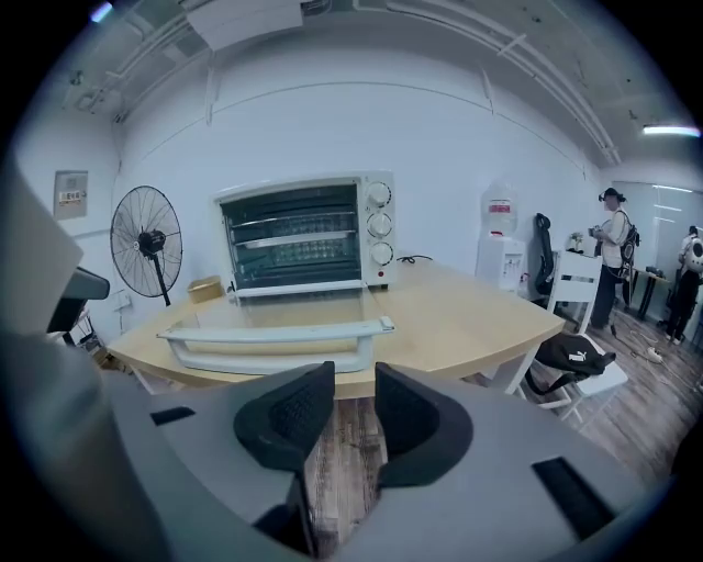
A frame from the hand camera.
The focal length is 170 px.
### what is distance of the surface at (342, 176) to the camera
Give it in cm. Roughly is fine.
30 cm

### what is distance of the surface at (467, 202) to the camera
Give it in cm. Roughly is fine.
117 cm

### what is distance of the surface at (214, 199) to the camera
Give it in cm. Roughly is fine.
29 cm

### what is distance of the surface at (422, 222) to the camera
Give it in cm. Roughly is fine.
121 cm

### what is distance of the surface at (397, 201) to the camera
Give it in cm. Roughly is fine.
115 cm

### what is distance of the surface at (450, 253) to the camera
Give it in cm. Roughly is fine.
130 cm

